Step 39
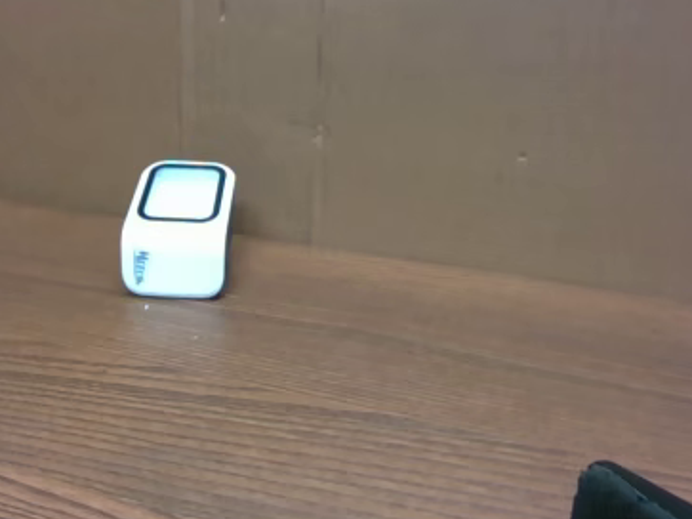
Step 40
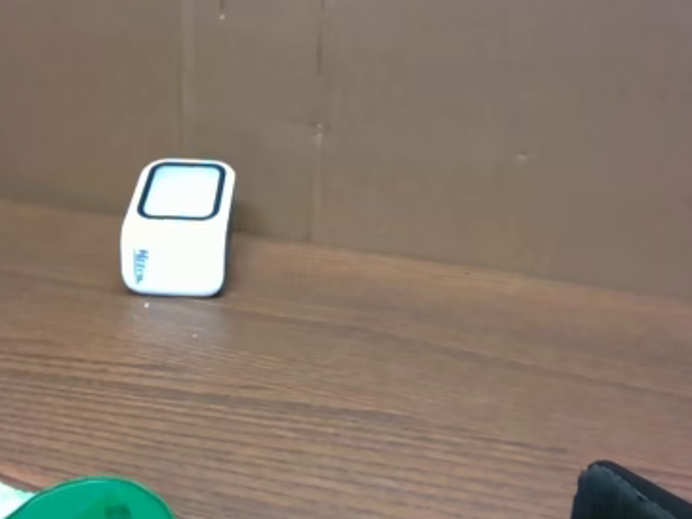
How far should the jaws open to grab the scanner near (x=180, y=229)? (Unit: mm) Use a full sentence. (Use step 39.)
The true width of the scanner near (x=180, y=229) is 93 mm.
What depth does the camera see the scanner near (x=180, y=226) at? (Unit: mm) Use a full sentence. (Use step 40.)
The camera is separated from the scanner near (x=180, y=226) by 524 mm.
